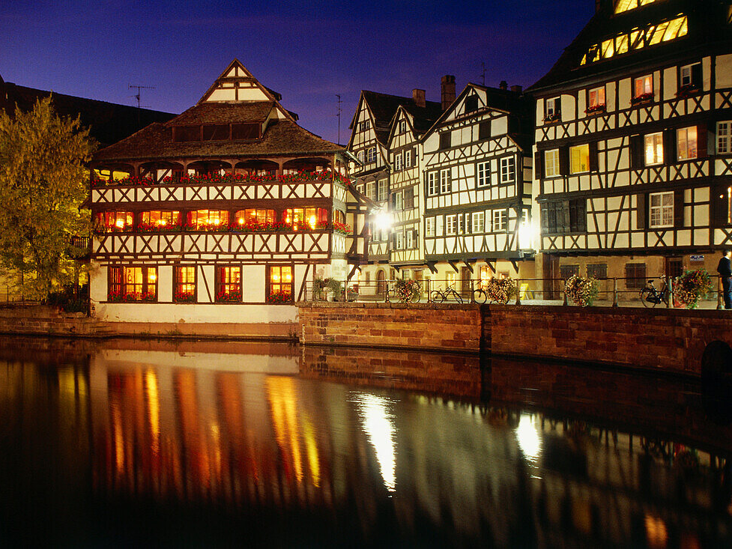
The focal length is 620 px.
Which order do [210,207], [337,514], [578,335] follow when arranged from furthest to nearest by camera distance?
[210,207]
[578,335]
[337,514]

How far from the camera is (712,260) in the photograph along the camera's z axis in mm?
25665

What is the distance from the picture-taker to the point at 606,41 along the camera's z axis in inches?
1176

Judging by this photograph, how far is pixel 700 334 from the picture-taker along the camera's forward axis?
1833 cm

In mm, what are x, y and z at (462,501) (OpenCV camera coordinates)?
(1632, 3832, 10384)

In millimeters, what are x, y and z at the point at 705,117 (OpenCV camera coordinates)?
(14116, -6513, 25586)

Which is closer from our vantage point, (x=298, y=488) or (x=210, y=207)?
(x=298, y=488)

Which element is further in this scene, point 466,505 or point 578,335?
point 578,335

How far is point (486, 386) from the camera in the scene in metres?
19.5

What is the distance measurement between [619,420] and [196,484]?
33.5 feet

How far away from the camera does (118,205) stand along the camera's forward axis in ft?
105

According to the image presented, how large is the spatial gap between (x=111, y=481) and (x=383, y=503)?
5.06 meters

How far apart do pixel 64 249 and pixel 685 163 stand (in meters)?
29.9

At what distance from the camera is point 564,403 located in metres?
16.9

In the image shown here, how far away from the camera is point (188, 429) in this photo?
14.8 m

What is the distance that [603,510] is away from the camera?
1005 centimetres

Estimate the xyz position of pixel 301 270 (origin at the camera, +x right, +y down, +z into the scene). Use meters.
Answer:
(-3.18, -0.19, 30.37)

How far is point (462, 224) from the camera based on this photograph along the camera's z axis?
3663 cm

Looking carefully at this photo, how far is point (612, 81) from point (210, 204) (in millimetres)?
20500

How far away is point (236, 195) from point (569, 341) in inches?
690

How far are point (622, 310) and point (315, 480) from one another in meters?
13.5

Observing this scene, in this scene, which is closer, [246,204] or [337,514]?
[337,514]

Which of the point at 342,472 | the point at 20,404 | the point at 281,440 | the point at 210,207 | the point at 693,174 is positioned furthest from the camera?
the point at 210,207
